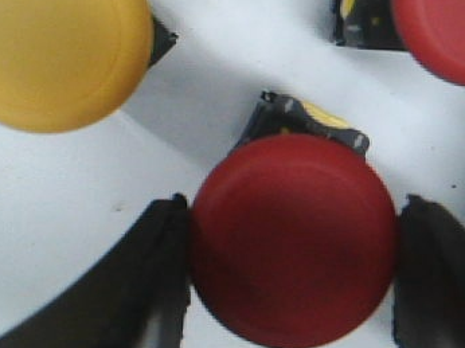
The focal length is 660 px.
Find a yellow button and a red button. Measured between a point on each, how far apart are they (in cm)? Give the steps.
Yellow button: at (43, 20), depth ≈ 11.9 cm
Red button: at (294, 222), depth ≈ 11.7 cm
Gap across the image ≈ 5.8 cm
Depth gap = 11.9 − 11.7 = 0.2 cm
Straight-line distance = √(gap across the image² + depth gap²) = √(5.8² + 0.2²) = 5.8 cm
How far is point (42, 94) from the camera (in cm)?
12.1
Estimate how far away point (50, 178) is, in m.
0.198
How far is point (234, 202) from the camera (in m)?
0.117
